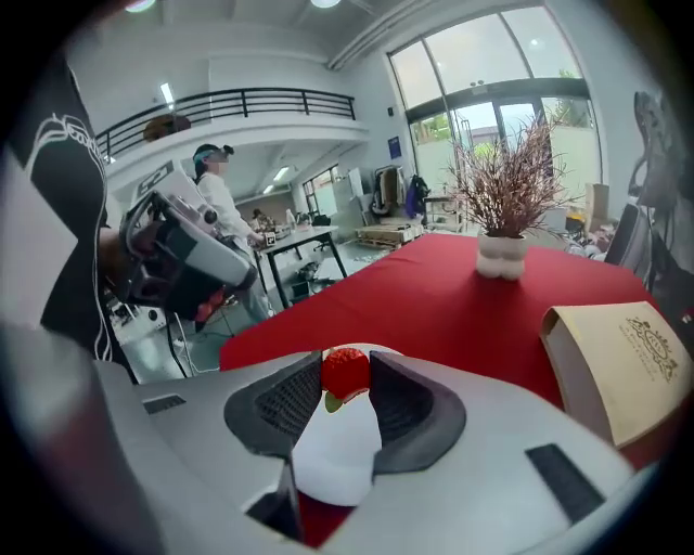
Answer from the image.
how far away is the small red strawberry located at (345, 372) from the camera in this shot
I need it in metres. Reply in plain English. Around 0.10 m.
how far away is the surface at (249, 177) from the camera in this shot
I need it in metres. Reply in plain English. Around 3.62 m.
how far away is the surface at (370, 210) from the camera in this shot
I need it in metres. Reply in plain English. Around 3.61 m.
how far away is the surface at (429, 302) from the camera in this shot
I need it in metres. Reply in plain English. Around 0.24 m.
